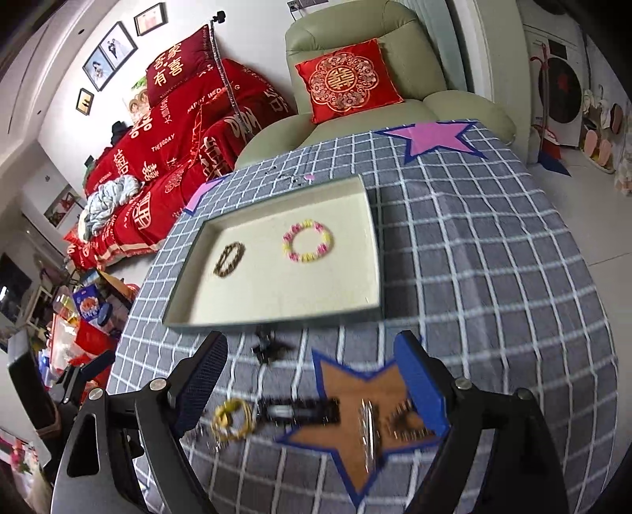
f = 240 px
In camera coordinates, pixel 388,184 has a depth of 337 mm.
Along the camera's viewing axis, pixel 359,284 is 257 mm out.
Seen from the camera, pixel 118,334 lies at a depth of 630 mm.
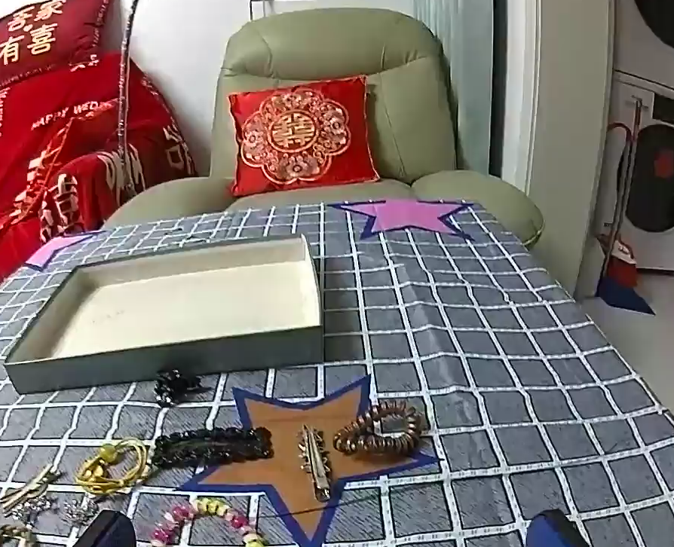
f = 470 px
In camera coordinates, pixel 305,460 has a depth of 278 mm.
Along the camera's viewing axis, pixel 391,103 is 1392 mm out.
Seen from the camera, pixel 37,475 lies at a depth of 259 mm.
